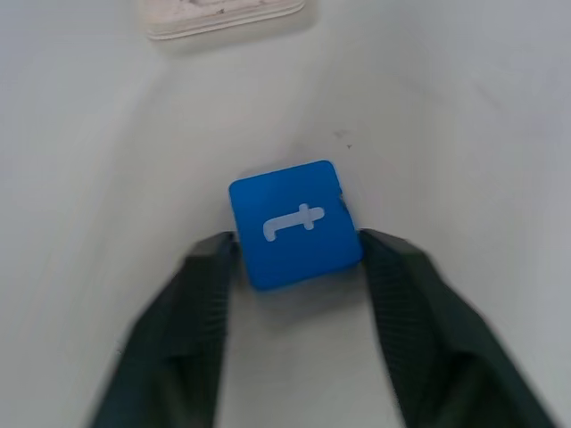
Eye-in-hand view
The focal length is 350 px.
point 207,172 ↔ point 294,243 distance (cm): 4.1
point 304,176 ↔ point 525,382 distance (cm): 6.9
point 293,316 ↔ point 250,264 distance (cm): 2.2
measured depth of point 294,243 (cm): 9.6
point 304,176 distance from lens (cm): 10.3
